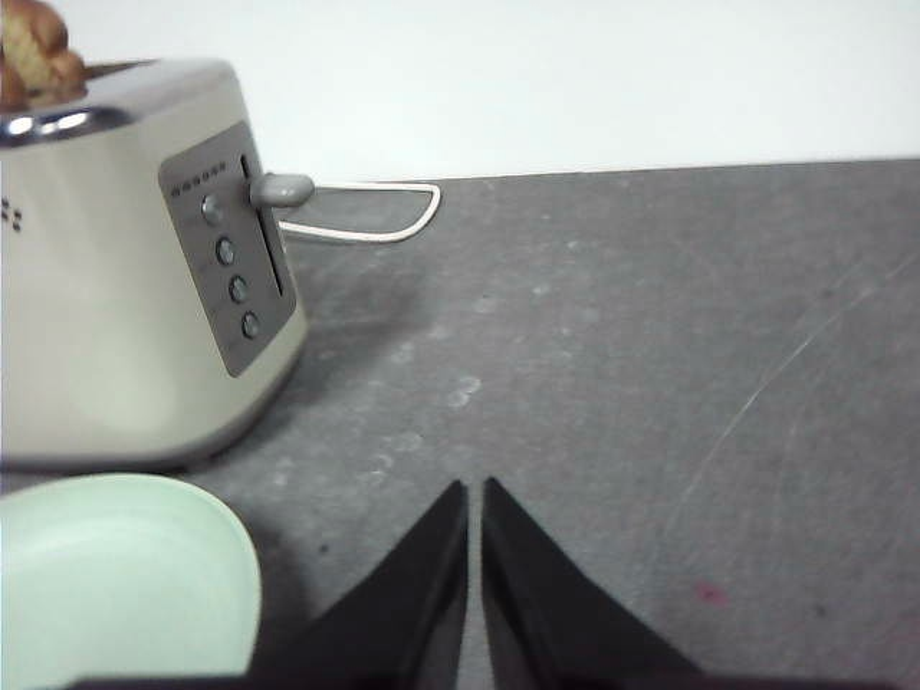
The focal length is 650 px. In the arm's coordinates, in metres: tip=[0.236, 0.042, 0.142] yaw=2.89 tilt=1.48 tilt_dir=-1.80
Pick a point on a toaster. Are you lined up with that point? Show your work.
Toaster: pixel (154, 322)
Where the gripper would land if lowered straight down: below the image
Offset right in the image: about -0.149 m
Offset up in the image: about 0.168 m
Image right, in the arm's axes = (cos(yaw), sin(yaw)) = (cos(2.89), sin(2.89)) = (-0.969, 0.249)
Image up, in the arm's axes = (-sin(yaw), cos(yaw)) = (-0.249, -0.969)
Move = offset right * image right + offset up * image up = -0.149 * (-0.969, 0.249) + 0.168 * (-0.249, -0.969) = (0.103, -0.200) m
Target = tip + move = (0.236, 0.042) + (0.103, -0.200) = (0.339, -0.158) m
Length of the move = sqrt(0.103^2 + (-0.200)^2) = 0.225 m
Lined up (within 0.02 m)? 0.225 >= 0.02, so no
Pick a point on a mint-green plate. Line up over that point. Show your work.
Mint-green plate: pixel (130, 571)
Where the gripper would land if lowered straight down: below the image
Offset right in the image: about -0.174 m
Offset up in the image: about 0.113 m
Image right, in the arm's axes = (cos(yaw), sin(yaw)) = (cos(2.89), sin(2.89)) = (-0.969, 0.249)
Image up, in the arm's axes = (-sin(yaw), cos(yaw)) = (-0.249, -0.969)
Move = offset right * image right + offset up * image up = -0.174 * (-0.969, 0.249) + 0.113 * (-0.249, -0.969) = (0.140, -0.153) m
Target = tip + move = (0.236, 0.042) + (0.140, -0.153) = (0.376, -0.111) m
Length of the move = sqrt(0.140^2 + (-0.153)^2) = 0.207 m
Already lined up (within 0.02 m)? 0.207 >= 0.02, so no
